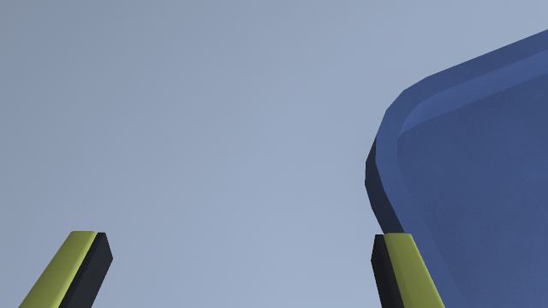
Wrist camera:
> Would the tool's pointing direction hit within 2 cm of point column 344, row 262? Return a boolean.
False
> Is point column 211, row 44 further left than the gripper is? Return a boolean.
True
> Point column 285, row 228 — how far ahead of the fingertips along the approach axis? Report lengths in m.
0.038 m
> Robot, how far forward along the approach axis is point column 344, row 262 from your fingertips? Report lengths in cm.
2.8 cm
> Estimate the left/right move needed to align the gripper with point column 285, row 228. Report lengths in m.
0.012 m right
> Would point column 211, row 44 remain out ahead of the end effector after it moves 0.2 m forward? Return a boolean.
False
